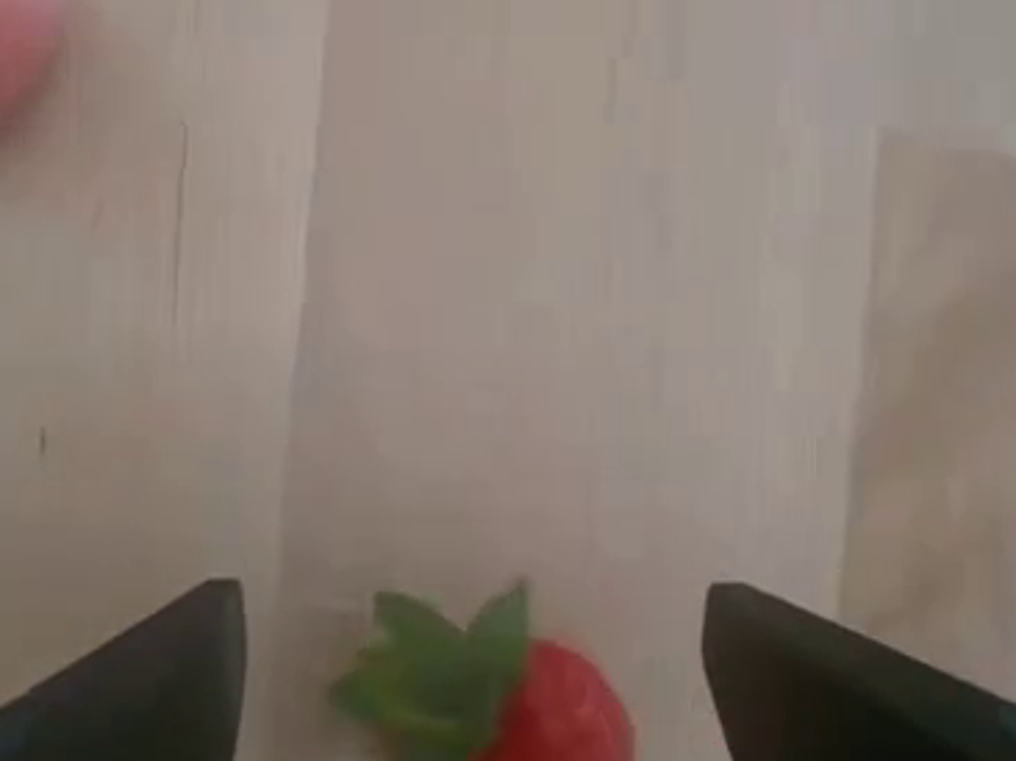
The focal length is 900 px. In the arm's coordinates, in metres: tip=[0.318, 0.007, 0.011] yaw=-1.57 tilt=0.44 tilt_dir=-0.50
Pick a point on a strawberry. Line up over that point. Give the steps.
Strawberry: pixel (492, 709)
Where the gripper would land: (423, 626)
Error right in the image ≈ 0.006 m
Error up in the image ≈ -0.010 m
Image right, in the arm's axes = (cos(yaw), sin(yaw)) = (cos(-1.57), sin(-1.57)) = (0.001, -1.000)
Image up, in the arm's axes = (-sin(yaw), cos(yaw)) = (1.000, 0.001)
Move = error right * image right + error up * image up = 0.006 * (0.001, -1.000) + (-0.010) * (1.000, 0.001) = (-0.010, -0.006) m
Goal = tip + move = (0.318, 0.007) + (-0.010, -0.006) = (0.308, 0.001) m
Distance to move = sqrt((-0.010)^2 + (-0.006)^2) = 0.012 m
Lined up to begin with (within 0.02 m)? 0.012 < 0.02, so yes
